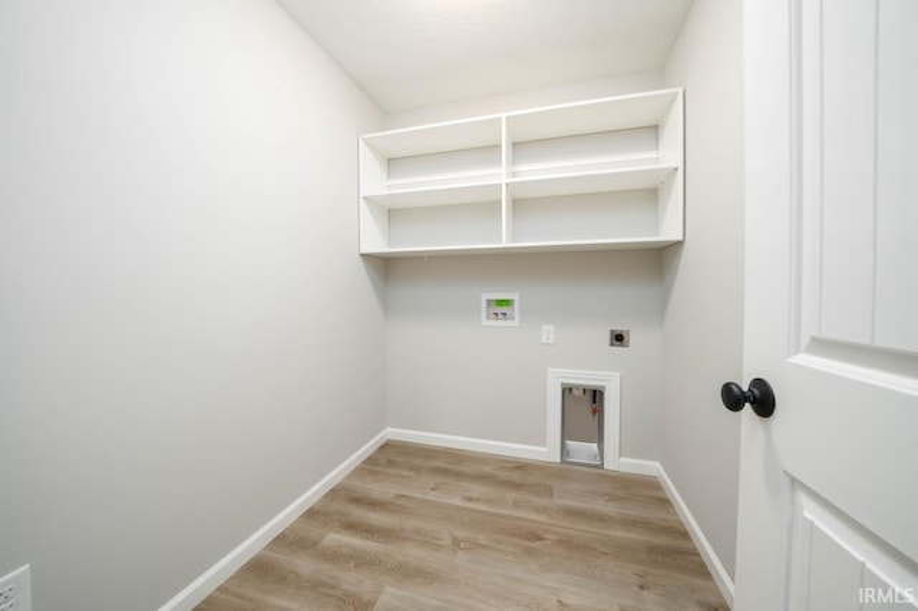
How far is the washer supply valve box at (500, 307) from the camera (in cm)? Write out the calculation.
Endpoints: (481, 309), (518, 309)
Real size: about 25.7 cm
Apparent size = 518 - 481 = 37 px
Focal length: about 320 px
Distance = focal length * real size / apparent size = 320 * 25.7 / 37 = 222.3 cm
